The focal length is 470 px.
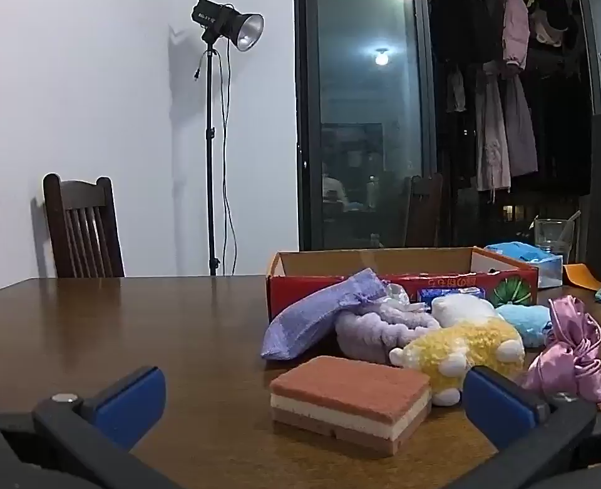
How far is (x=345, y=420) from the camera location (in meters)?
0.284

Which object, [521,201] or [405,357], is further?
[521,201]

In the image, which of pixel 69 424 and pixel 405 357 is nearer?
pixel 69 424

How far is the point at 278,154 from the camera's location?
2099mm

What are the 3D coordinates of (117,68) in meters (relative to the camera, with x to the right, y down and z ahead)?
(-0.618, -0.593, 1.413)

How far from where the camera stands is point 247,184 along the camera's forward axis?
2108mm

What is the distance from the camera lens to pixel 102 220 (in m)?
1.269

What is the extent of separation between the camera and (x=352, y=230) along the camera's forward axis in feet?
7.595

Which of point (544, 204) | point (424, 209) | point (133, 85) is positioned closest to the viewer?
point (133, 85)

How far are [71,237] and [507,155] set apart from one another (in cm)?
297.1

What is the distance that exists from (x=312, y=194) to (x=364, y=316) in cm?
182.9

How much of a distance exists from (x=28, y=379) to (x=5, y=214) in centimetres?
61.0

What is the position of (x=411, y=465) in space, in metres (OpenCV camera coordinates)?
(0.066, 0.132, 0.253)

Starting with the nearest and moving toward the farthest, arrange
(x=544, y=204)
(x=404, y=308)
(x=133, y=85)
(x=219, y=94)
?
(x=404, y=308) < (x=133, y=85) < (x=219, y=94) < (x=544, y=204)

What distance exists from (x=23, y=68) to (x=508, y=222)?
360.0cm

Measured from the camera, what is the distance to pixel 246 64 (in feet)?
6.733

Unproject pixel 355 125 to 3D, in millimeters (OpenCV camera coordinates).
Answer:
(265, -581, 2232)

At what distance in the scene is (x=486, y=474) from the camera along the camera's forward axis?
66 millimetres

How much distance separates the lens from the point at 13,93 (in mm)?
837

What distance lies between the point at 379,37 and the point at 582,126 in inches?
79.88

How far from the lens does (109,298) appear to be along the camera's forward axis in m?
0.726

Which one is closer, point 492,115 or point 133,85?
point 133,85

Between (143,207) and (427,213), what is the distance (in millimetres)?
1101
